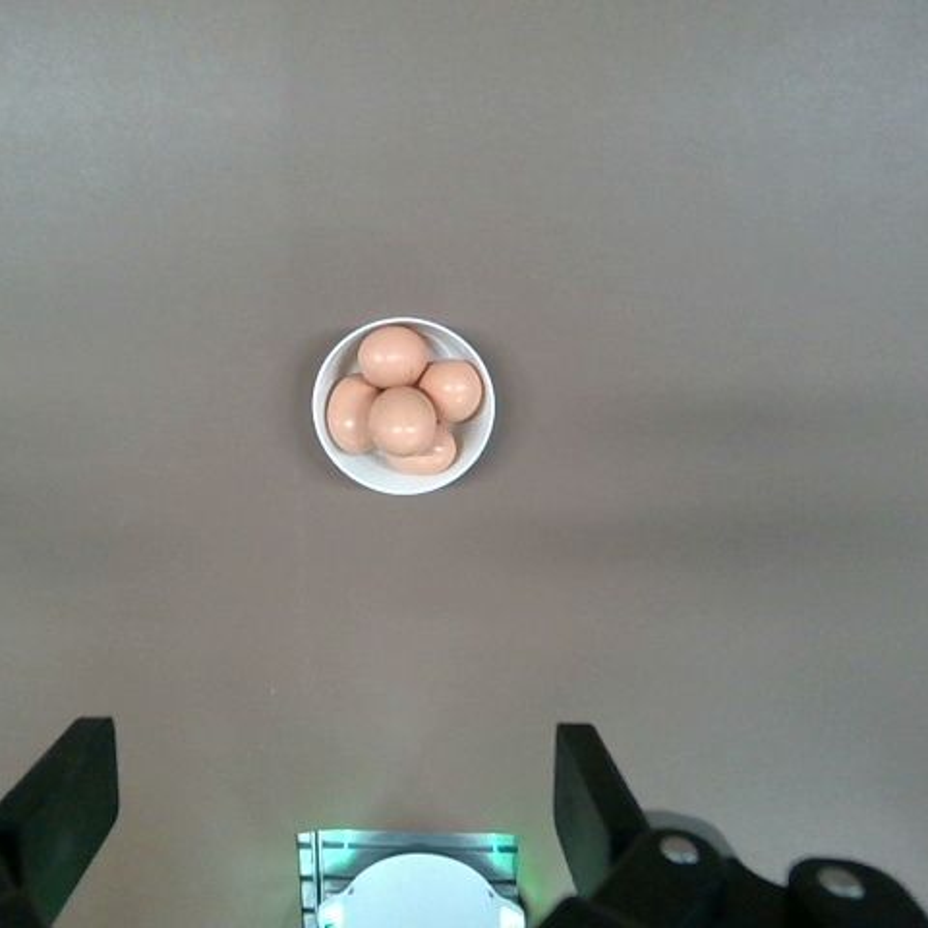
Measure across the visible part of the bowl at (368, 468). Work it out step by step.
Actual size ≈ 12.0 cm
Edge pixels: (312, 406), (493, 406)
Apparent size = 493 - 312 = 181 px
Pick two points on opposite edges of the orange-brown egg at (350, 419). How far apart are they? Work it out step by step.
Actual size ≈ 5.0 cm
Edge pixels: (346, 450), (356, 376)
Apparent size = √((356 - 346)² + (450 - 376)²) = 75 px
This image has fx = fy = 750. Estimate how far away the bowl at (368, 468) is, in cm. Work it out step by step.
Distance from the camera = focal length × actual size / apparent size = 750 × 12.0 / 181 = 49.7 cm
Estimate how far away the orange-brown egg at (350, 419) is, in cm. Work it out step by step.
Distance from the camera = focal length × actual size / apparent size = 750 × 5.0 / 75 = 50.0 cm
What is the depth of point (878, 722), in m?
0.60
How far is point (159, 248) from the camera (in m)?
0.51
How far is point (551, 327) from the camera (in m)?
0.52
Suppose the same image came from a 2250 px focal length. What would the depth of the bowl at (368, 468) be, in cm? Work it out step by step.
Distance from the camera = focal length × actual size / apparent size = 2250 × 12.0 / 181 = 149.2 cm
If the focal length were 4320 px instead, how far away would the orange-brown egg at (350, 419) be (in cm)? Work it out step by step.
Distance from the camera = focal length × actual size / apparent size = 4320 × 5.0 / 75 = 288.0 cm
